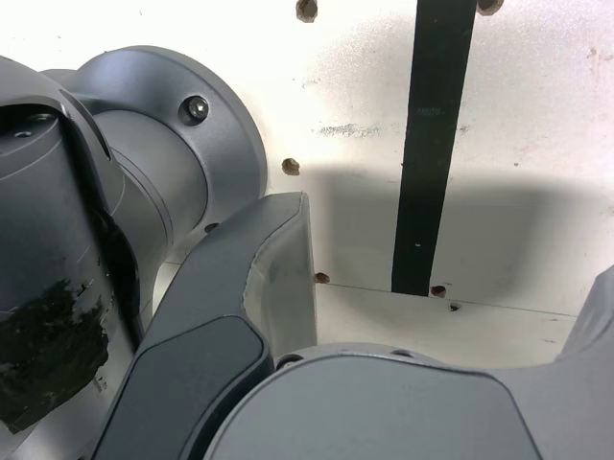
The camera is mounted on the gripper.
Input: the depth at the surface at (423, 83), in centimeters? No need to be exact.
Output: Close to 15 centimeters.
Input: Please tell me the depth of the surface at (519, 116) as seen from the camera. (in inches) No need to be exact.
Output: The camera is 6 inches from the surface at (519, 116).
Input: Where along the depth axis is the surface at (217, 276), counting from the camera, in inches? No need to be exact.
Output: It's roughly 3 inches from the lens.
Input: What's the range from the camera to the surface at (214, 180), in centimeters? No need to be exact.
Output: Looks like 17 centimeters.
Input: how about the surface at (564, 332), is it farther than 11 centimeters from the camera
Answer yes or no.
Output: Yes.
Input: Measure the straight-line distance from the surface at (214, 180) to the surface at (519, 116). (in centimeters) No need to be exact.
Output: Approximately 13 centimeters.
